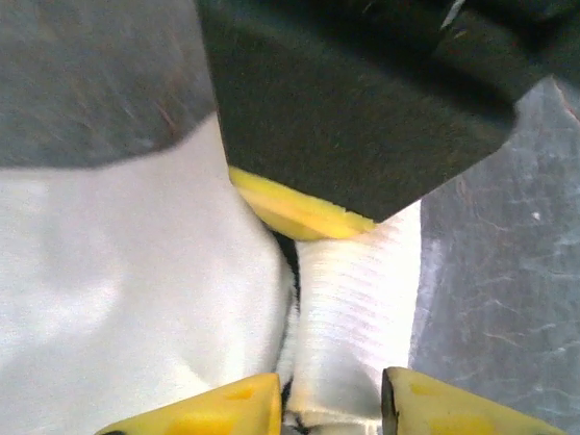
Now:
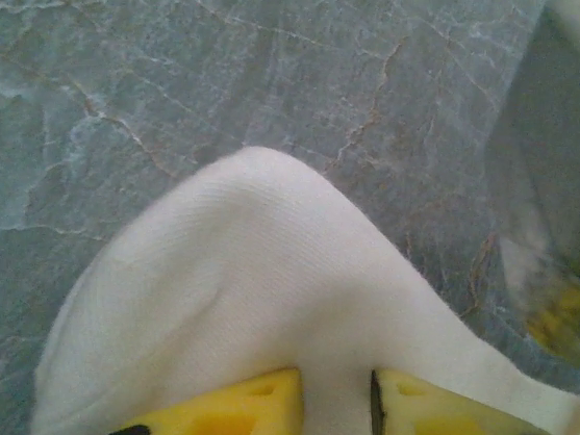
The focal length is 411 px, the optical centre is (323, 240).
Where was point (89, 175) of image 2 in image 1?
out of view
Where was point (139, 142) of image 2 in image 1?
out of view
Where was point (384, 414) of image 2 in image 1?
on the gripper
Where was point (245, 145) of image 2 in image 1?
out of view
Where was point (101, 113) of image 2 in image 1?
out of view
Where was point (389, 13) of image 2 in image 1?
out of view
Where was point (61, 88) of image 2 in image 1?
out of view
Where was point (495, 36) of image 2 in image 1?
out of view
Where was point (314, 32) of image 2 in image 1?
out of view
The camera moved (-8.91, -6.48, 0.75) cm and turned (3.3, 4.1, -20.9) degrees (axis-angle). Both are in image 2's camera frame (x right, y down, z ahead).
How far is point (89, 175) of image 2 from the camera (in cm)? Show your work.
In image 1: out of view, so can't triangulate
Depth by eye ≈ 8.7 cm
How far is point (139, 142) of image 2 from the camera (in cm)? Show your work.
In image 1: out of view, so can't triangulate
Depth by eye ≈ 9.2 cm
